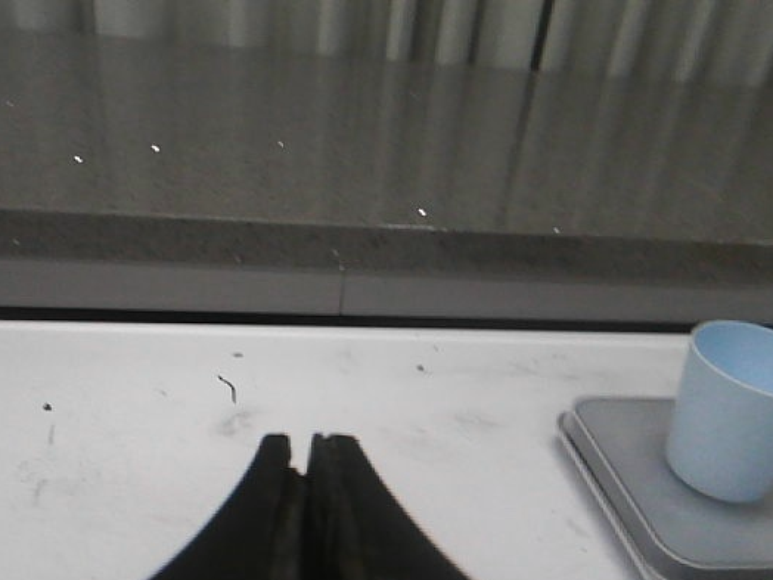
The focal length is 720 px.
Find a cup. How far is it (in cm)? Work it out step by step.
Position in the image: (728, 409)
Edge pixels: (725, 320), (725, 502)
Size in the image = 502 − 320 = 182 px
Physical size ≈ 10.4 cm
Distance = focal length × physical size / size in the image = 720 × 10.4 / 182 = 41.1 cm
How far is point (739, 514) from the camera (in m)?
0.414
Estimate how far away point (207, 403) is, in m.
0.517
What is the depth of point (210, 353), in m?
0.573
